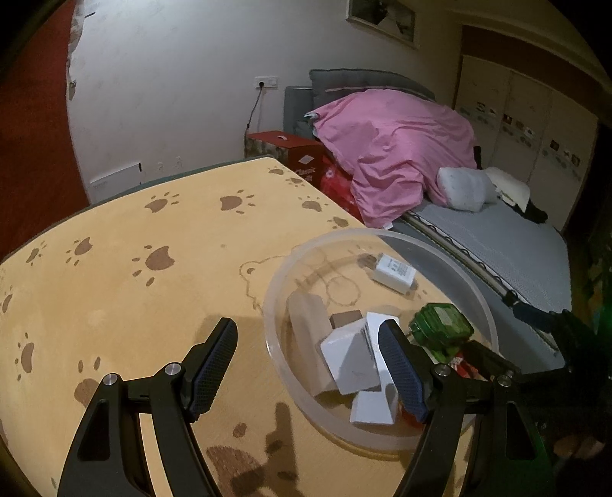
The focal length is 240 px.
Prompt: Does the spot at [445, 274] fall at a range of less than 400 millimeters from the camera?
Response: Yes.

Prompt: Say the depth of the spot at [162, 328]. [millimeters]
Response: 183

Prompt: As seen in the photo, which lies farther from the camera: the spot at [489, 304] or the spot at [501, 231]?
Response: spot at [501, 231]

